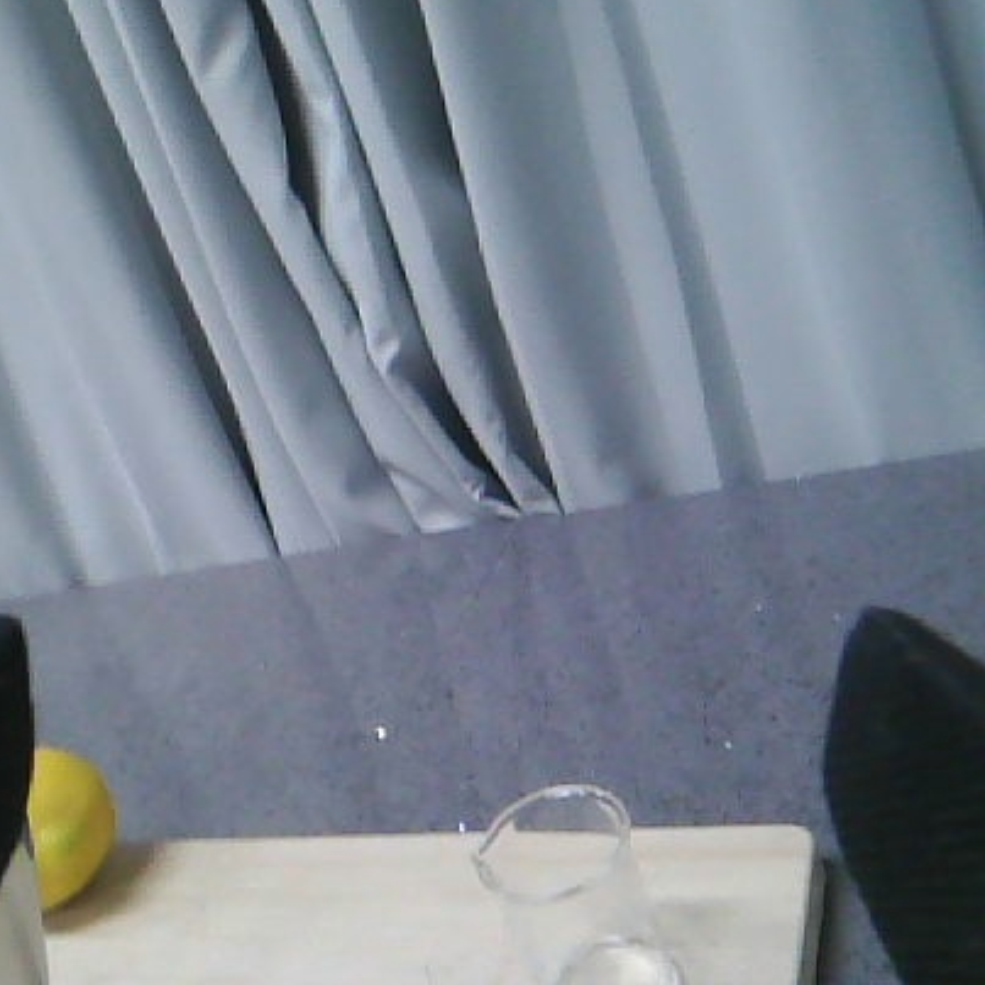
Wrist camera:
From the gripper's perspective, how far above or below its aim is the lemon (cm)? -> 28.1 centimetres down
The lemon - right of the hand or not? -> No
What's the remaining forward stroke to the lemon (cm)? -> 31.0 centimetres
